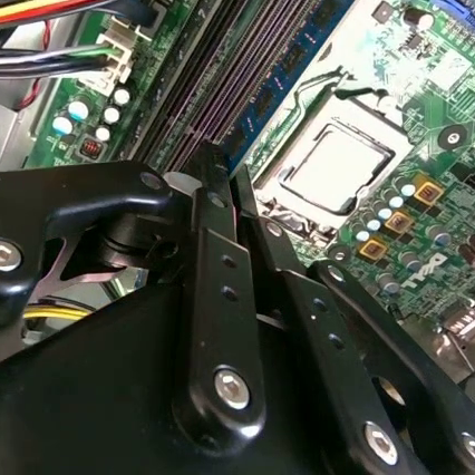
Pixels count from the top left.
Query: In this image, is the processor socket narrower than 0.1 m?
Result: Yep.
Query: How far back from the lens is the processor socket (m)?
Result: 0.186
